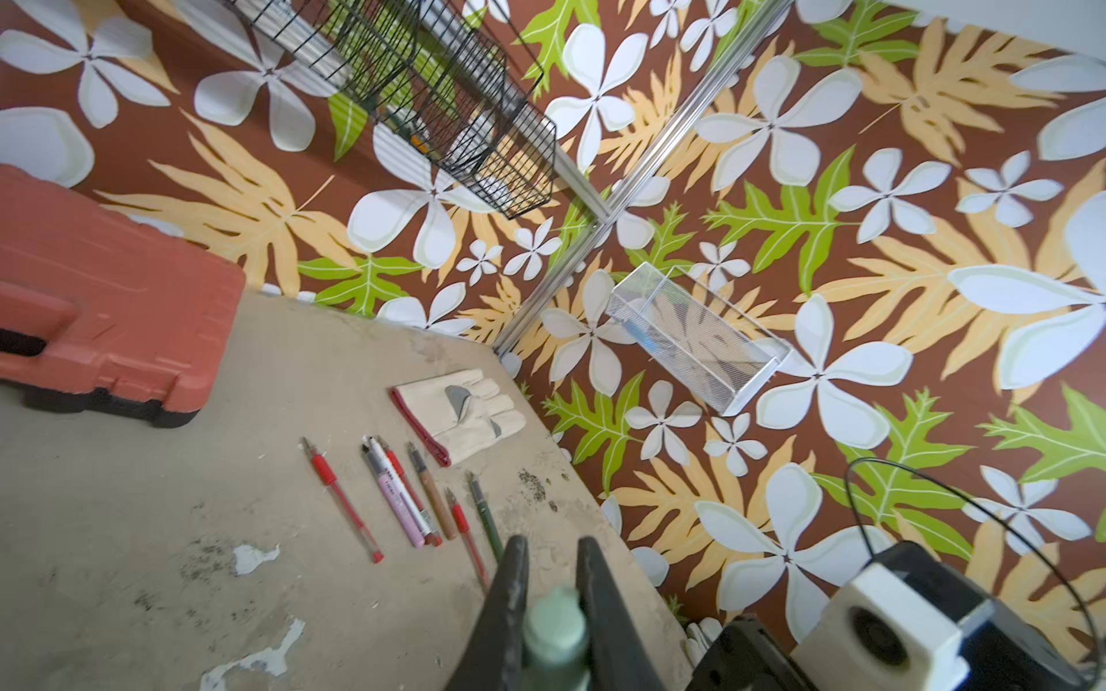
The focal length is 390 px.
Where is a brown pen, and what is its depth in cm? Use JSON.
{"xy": [416, 456], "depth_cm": 47.1}
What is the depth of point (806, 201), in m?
0.675
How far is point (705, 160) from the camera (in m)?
0.783
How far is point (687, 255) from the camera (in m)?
0.771
